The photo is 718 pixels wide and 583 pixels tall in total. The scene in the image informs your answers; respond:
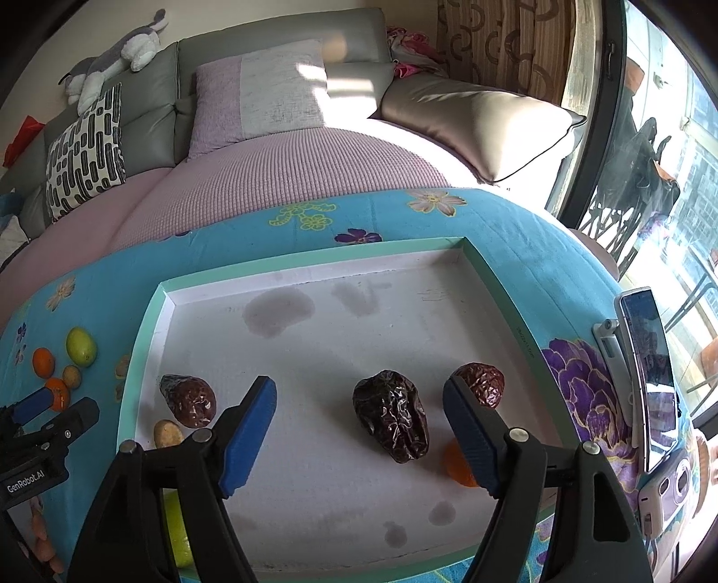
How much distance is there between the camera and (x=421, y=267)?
0.252 meters

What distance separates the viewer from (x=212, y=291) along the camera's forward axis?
8.96 inches

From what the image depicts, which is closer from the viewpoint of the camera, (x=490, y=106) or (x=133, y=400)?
(x=133, y=400)

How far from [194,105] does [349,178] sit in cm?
71.6

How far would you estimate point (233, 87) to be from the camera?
1.635ft

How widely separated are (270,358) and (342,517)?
122 millimetres

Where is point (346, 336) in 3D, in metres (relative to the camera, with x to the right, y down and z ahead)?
(-0.008, 0.021, 0.207)

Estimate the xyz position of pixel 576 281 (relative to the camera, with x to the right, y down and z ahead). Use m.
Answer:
(0.248, -0.030, 0.238)

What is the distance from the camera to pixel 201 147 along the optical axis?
0.540m

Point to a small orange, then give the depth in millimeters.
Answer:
(457, 464), 127 millimeters

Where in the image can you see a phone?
[649,381]

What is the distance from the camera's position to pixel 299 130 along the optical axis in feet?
1.861

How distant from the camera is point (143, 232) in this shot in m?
0.352

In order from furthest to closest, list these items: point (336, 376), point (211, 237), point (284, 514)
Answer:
point (211, 237) > point (336, 376) > point (284, 514)

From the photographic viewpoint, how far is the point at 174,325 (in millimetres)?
214

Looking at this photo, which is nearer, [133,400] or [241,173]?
[133,400]

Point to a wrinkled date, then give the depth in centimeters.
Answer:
(391, 420), 13.9 centimeters

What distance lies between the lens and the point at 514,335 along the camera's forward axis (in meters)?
0.187

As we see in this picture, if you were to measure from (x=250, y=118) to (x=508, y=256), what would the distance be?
66.1 cm

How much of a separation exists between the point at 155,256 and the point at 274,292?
204 mm
